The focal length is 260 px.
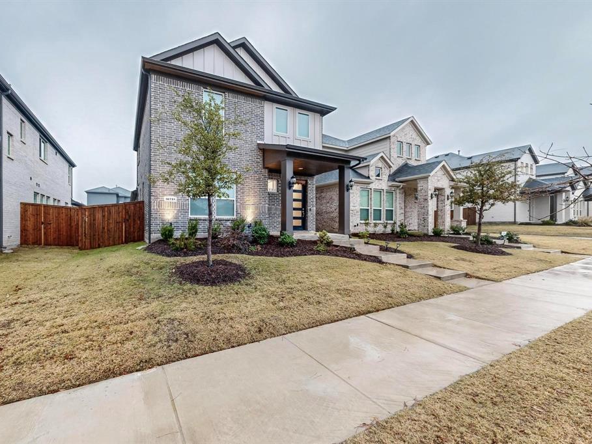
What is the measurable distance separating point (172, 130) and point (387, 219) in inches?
554

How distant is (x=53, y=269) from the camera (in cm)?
697

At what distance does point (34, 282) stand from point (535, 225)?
36.0m

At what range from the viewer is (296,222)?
12844 mm

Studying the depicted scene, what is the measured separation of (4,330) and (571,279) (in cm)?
1225

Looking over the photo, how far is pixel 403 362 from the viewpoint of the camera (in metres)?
3.03

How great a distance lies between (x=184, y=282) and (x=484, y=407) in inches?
197

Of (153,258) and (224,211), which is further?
(224,211)

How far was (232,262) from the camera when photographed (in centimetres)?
654

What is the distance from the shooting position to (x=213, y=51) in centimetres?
1083

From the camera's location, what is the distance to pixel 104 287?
5.05 m

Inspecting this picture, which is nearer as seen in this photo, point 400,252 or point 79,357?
point 79,357

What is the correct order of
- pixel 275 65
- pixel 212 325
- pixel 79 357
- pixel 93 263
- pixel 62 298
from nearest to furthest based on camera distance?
pixel 79 357 < pixel 212 325 < pixel 62 298 < pixel 93 263 < pixel 275 65

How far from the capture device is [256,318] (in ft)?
13.7

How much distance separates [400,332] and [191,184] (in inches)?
201

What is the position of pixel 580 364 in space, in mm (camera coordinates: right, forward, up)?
(3209, 2891, -1613)

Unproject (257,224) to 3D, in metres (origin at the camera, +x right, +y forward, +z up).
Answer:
(-1.49, 9.93, -0.09)

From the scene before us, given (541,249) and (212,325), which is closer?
(212,325)

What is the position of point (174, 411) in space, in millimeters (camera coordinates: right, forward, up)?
(-1054, 2224, -1640)

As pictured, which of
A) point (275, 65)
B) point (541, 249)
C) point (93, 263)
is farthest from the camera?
point (275, 65)

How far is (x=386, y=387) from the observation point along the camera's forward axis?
2.58 meters

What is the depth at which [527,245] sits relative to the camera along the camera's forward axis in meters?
13.5

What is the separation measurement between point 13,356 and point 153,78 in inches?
368
